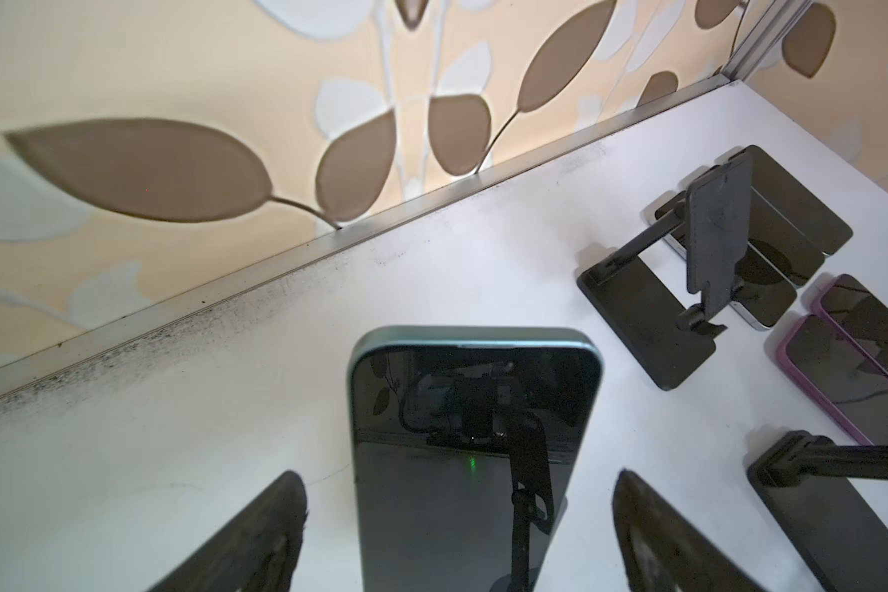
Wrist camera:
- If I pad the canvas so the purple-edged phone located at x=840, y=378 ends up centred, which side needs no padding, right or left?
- Left
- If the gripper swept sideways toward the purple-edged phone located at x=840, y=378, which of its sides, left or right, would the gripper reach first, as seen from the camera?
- Left
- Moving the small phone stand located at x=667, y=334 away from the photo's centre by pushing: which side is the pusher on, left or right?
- Left
